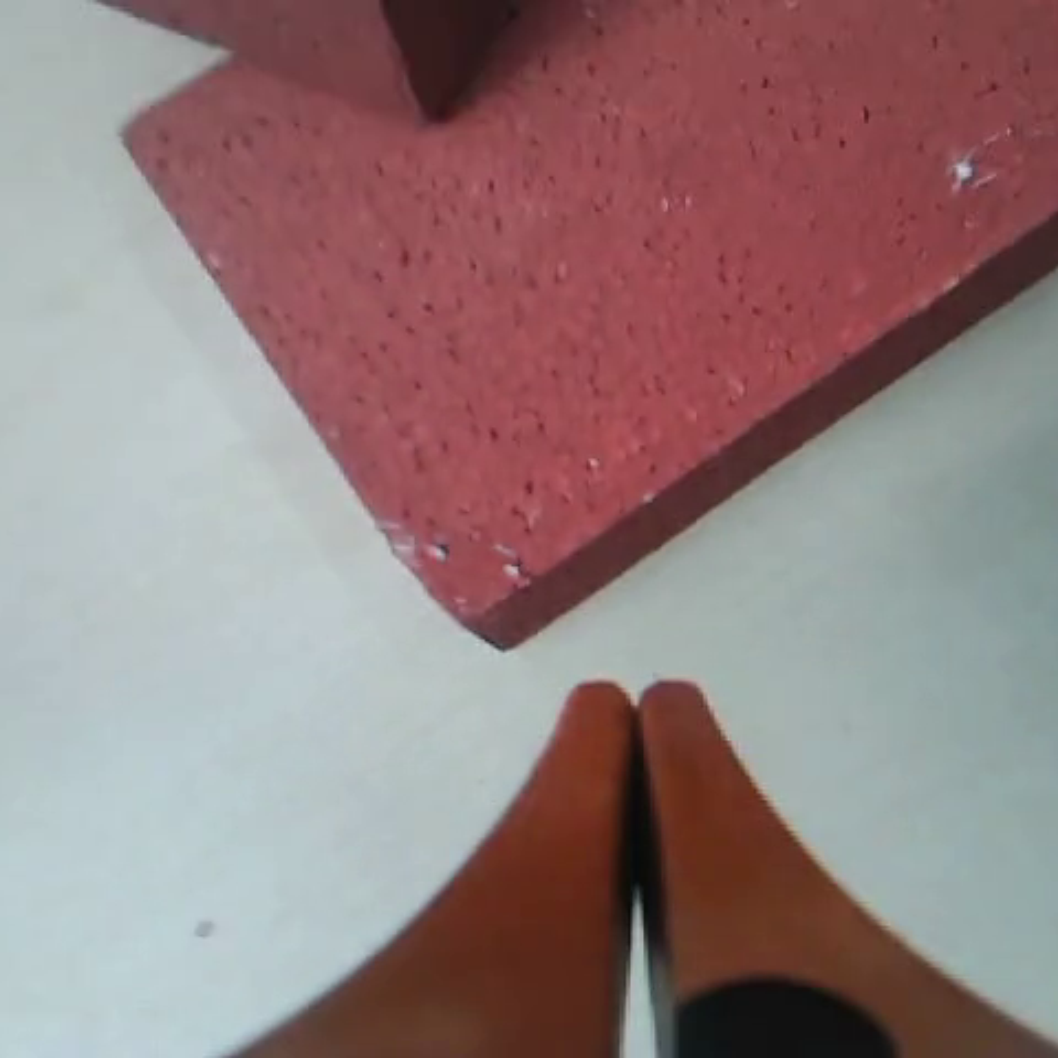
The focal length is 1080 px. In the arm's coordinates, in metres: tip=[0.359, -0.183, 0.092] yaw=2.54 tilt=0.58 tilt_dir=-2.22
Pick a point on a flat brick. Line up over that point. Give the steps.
Flat brick: pixel (693, 289)
Spot straight below the gripper: (613, 745)
Gap right in the image ~ 0.012 m
Gap up in the image ~ 0.078 m
Image right, in the arm's axes = (cos(yaw), sin(yaw)) = (cos(2.54), sin(2.54)) = (-0.824, 0.566)
Image up, in the arm's axes = (-sin(yaw), cos(yaw)) = (-0.566, -0.824)
Move = gap right * image right + gap up * image up = 0.012 * (-0.824, 0.566) + 0.078 * (-0.566, -0.824) = (-0.054, -0.057) m
New position = tip + move = (0.359, -0.183) + (-0.054, -0.057) = (0.305, -0.240) m
Length of the move = sqrt((-0.054)**2 + (-0.057)**2) = 0.079 m
Lined up to begin with (within 0.02 m)? 0.079 >= 0.02, so no
